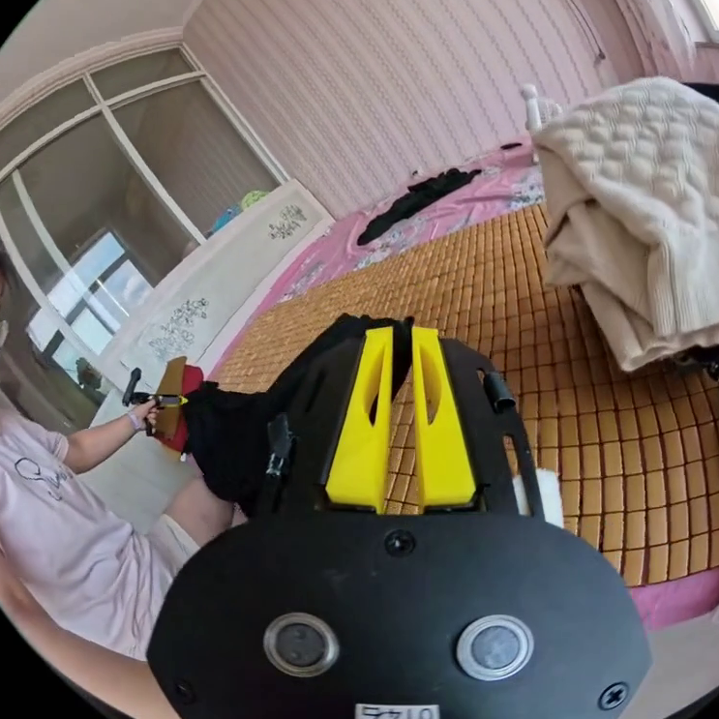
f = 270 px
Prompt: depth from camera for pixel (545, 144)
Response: About 8.8in.

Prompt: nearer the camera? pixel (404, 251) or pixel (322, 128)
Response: Pixel (404, 251).

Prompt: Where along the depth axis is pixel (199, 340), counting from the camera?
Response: About 60.8in.

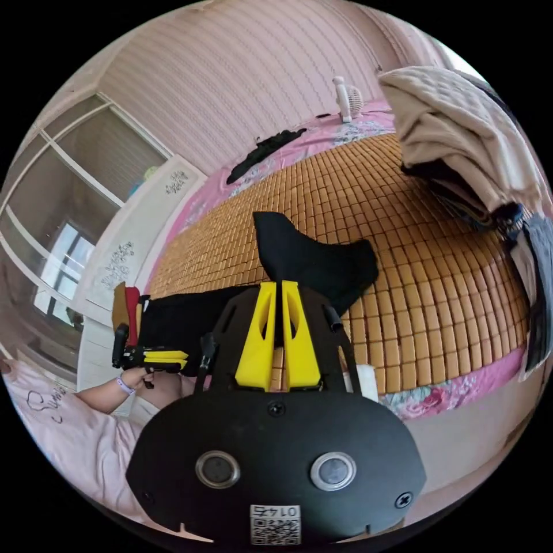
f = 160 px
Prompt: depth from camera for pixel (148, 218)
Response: About 48.5in.

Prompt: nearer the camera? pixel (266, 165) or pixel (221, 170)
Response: Pixel (266, 165).

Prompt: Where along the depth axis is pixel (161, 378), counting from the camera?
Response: About 20.7in.

